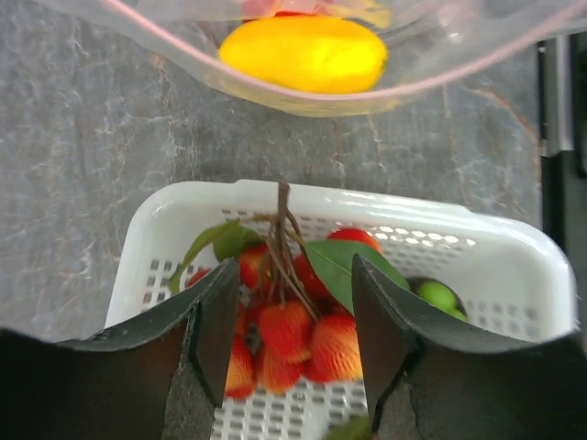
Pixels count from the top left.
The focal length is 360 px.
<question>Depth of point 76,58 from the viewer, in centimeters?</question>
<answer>about 35.5 centimeters</answer>
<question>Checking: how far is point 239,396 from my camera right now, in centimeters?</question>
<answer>about 25.2 centimeters</answer>
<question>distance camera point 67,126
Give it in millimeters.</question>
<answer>about 342 millimeters</answer>
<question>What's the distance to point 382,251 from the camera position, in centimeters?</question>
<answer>about 26.1 centimeters</answer>
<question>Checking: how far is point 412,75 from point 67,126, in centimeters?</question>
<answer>about 33.5 centimeters</answer>
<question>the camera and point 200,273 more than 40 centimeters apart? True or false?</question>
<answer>false</answer>
